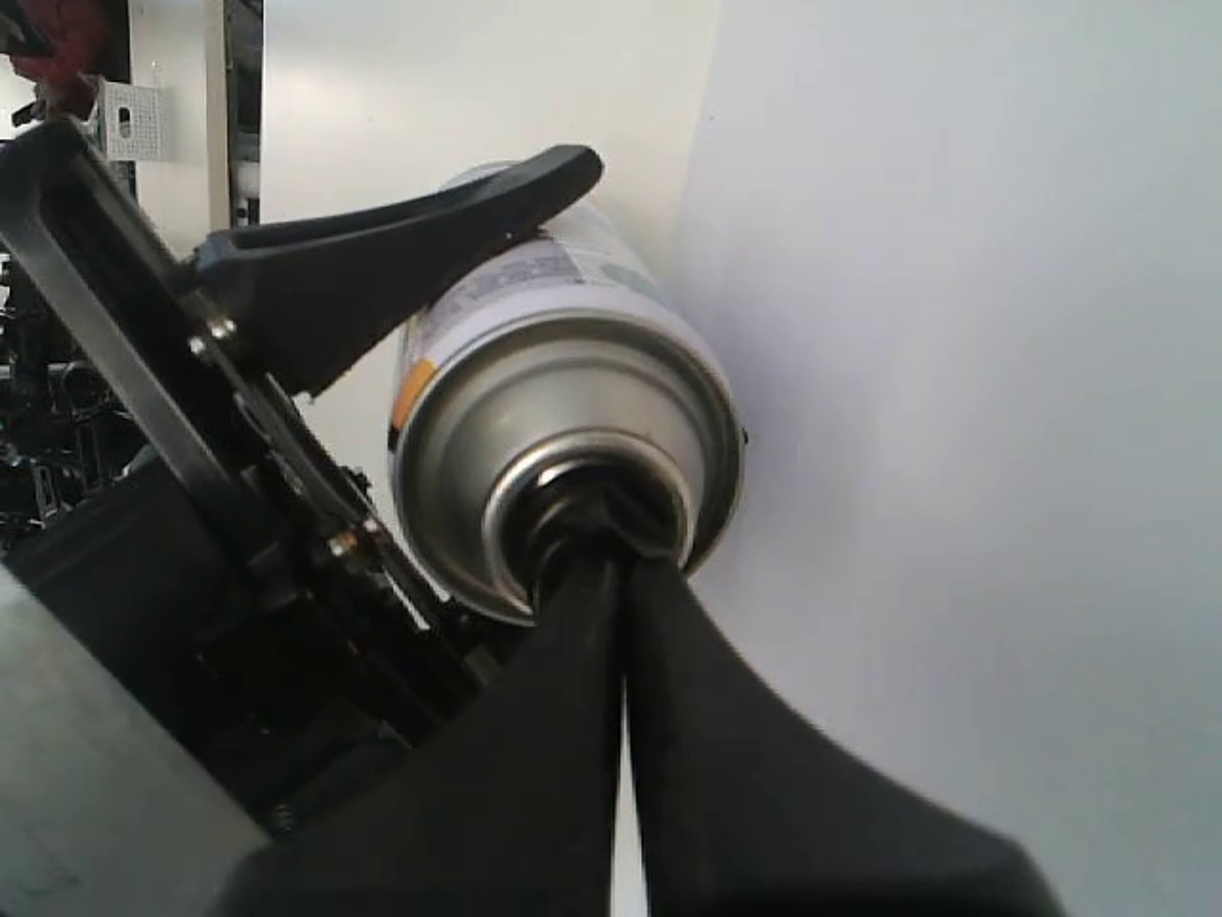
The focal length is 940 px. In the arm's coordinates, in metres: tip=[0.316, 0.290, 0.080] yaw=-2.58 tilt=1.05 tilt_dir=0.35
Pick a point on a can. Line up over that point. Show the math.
Can: pixel (552, 409)
Where the gripper would land: (1085, 566)
Offset right in the picture ≈ -0.039 m
Offset up in the picture ≈ 0.028 m
Picture right, in the arm's axes = (cos(yaw), sin(yaw)) = (cos(-2.58), sin(-2.58)) = (-0.846, -0.533)
Picture up, in the arm's axes = (-sin(yaw), cos(yaw)) = (0.533, -0.846)
Move = offset right · picture right + offset up · picture up = -0.039 · (-0.846, -0.533) + 0.028 · (0.533, -0.846) = (0.048, -0.003) m
Target = tip + move = (0.316, 0.290) + (0.048, -0.003) = (0.364, 0.287) m
Length of the move = √(0.048² + (-0.003)²) = 0.048 m
Already lined up (within 0.02 m)? 0.048 ≥ 0.02, so no
